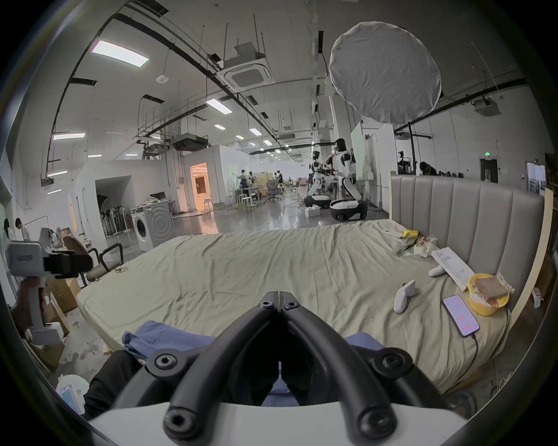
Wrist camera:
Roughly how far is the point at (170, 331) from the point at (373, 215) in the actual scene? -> 11.1 feet
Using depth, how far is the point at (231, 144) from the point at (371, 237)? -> 26.8 feet
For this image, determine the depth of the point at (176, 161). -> 21.5 feet
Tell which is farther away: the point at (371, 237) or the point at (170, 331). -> The point at (371, 237)
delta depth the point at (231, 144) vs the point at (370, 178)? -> 13.2 feet
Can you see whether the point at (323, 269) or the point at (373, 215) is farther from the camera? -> The point at (373, 215)
